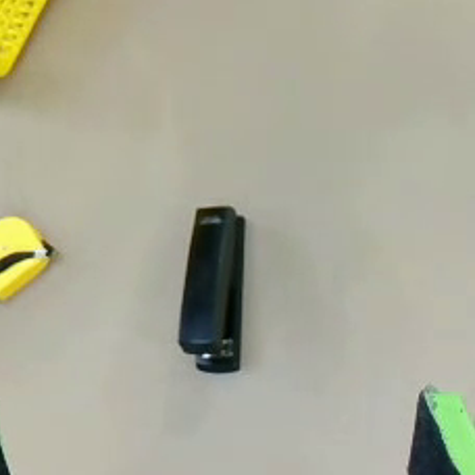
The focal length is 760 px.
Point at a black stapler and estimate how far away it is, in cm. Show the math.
Position in the image: (211, 296)
Edges: (209, 372), (214, 207)
Apparent size = sqrt((214 - 209)^2 + (372 - 207)^2) = 165 px
Real size ≈ 12.0 cm
Depth = focal length * real size / apparent size = 760 * 12.0 / 165 = 55.3 cm
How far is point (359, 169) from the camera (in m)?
0.569
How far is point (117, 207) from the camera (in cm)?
62.5
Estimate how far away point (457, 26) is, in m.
0.589
